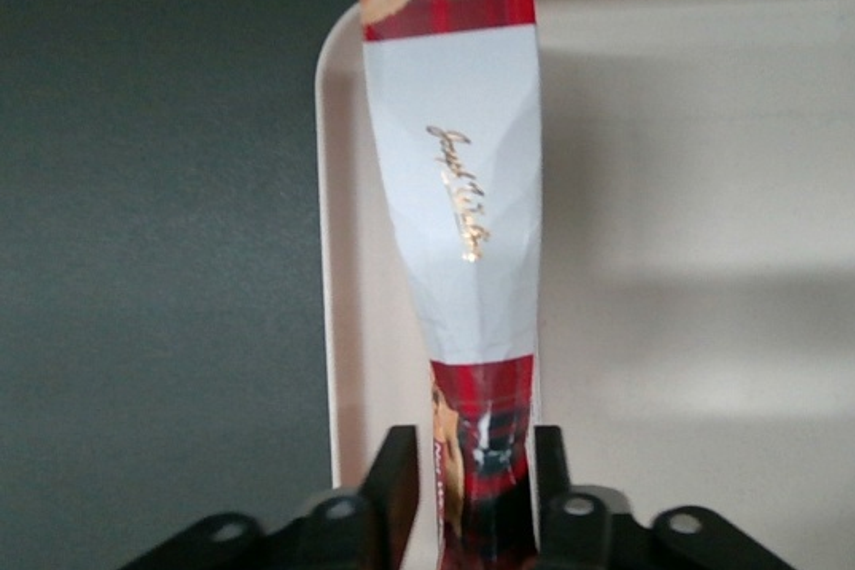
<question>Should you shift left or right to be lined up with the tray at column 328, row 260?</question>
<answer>Left.</answer>
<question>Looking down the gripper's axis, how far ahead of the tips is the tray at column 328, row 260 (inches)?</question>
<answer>Approximately 2.2 in.</answer>
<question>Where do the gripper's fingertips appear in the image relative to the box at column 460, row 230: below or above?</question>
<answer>Below.</answer>
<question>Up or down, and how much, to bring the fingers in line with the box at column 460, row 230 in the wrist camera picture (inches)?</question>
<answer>Up by 2.5 in.</answer>
